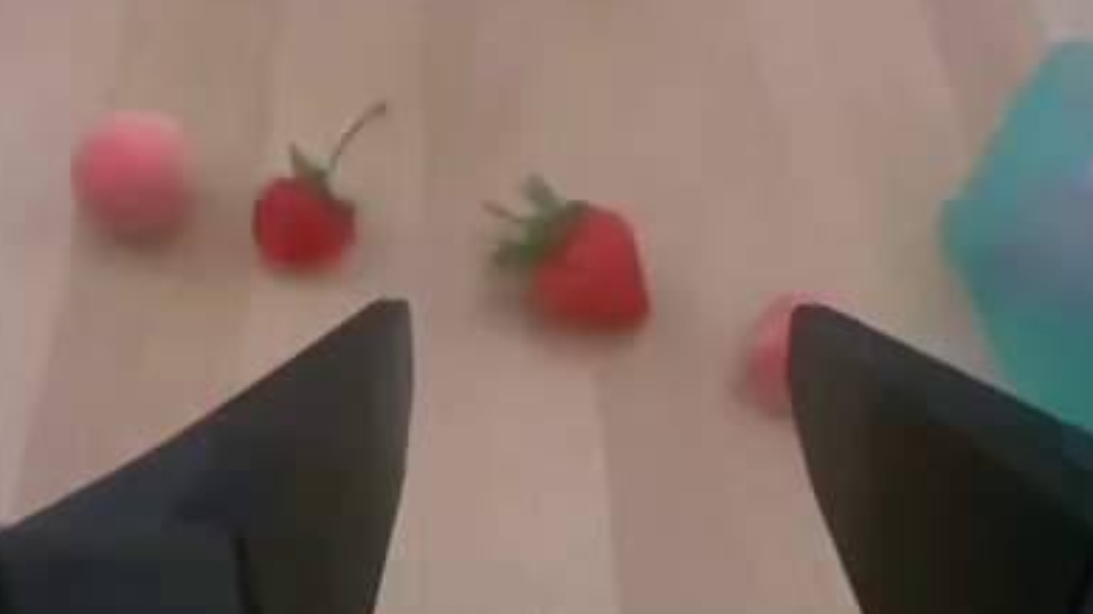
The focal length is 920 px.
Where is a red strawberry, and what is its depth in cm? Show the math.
Pixel: (567, 243)
Endpoints: (531, 207), (632, 325)
Size in pixels = √((632 - 531)² + (325 - 207)²) = 155 px
Physical size ≈ 4.2 cm
Distance from the camera = focal length × physical size / size in pixels = 920 × 4.2 / 155 = 24.9 cm
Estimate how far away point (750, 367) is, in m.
0.256
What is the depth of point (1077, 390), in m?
0.242
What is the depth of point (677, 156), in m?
0.296
